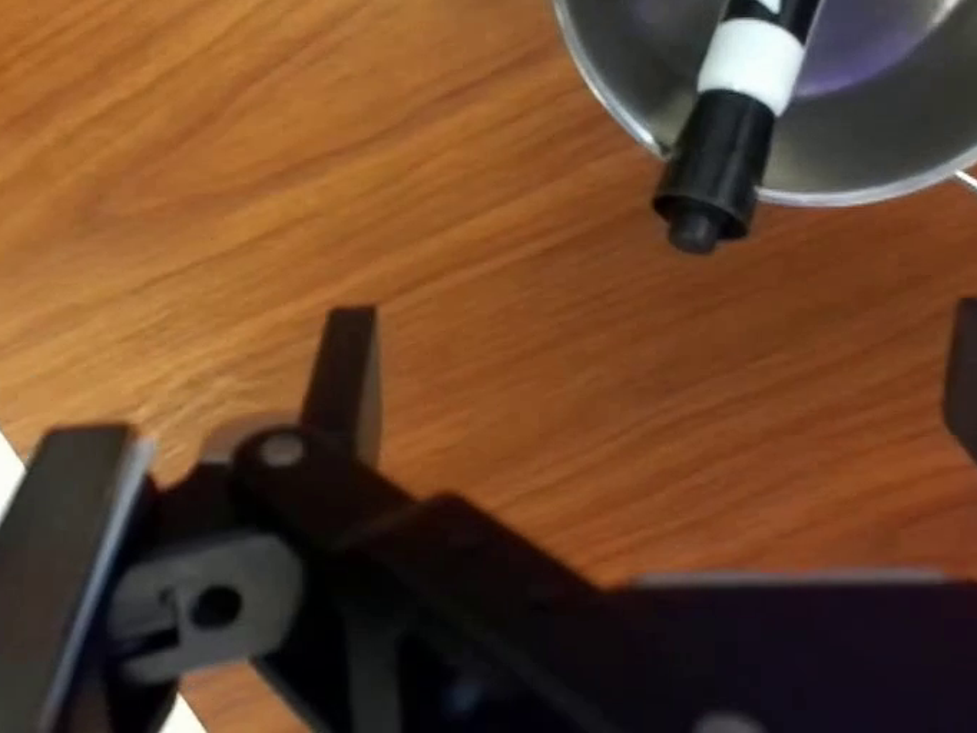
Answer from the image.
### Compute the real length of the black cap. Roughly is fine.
~3 cm

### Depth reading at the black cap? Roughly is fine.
~18 cm

